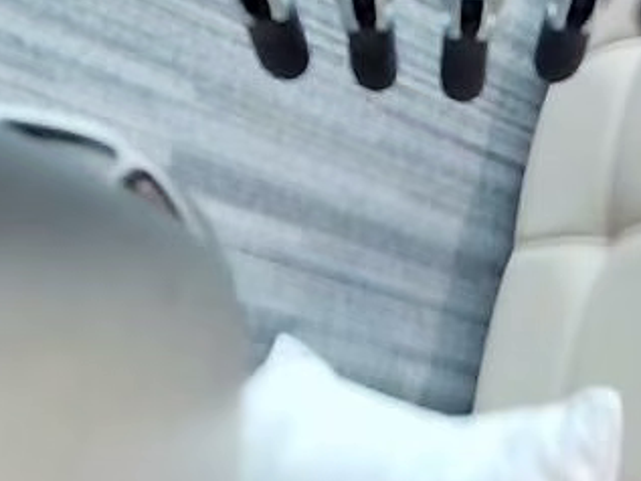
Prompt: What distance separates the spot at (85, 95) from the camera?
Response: Maybe 21.9 inches.

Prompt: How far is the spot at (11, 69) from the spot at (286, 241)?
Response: Roughly 9.9 inches in a straight line.

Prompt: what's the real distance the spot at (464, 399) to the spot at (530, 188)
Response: ~8.9 inches

